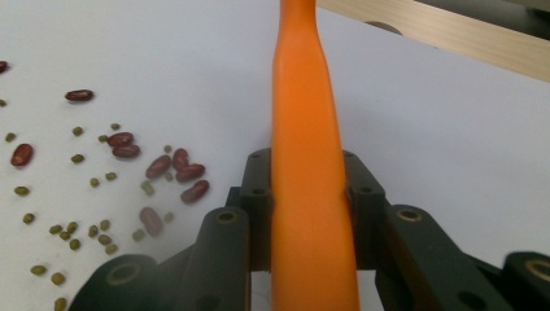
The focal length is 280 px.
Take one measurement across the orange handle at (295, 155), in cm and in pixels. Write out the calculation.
Actual span: about 2.0 cm
Edges: (271, 157), (341, 154)
Apparent span = sqrt((341 - 271)^2 + (157 - 154)^2) = 70 px
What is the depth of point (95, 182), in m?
0.151
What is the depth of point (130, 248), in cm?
13.6
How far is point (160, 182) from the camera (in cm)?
15.5
